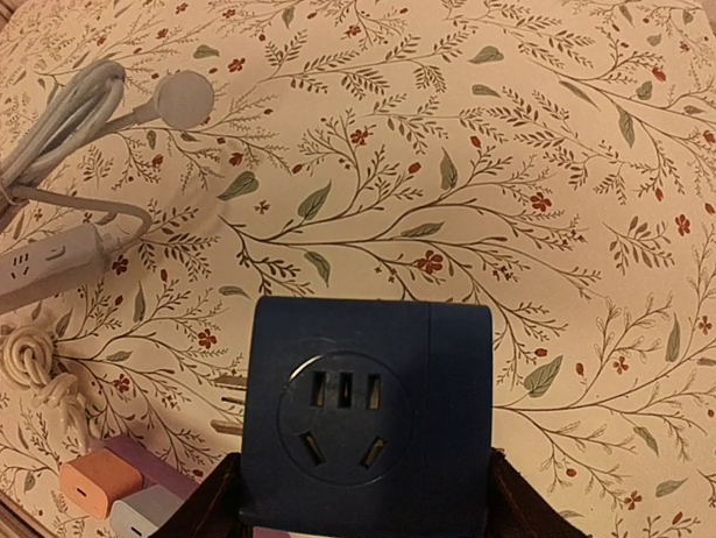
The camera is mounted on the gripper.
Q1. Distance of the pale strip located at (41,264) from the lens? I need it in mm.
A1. Approx. 250mm.

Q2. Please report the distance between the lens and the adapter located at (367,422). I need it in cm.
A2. Approx. 8.4cm.

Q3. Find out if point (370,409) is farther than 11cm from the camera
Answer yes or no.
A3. No.

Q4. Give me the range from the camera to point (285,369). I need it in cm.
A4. Approx. 8.8cm.

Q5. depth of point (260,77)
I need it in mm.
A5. Approx. 306mm.

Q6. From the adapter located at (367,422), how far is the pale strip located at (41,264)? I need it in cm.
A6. Approx. 30.9cm.

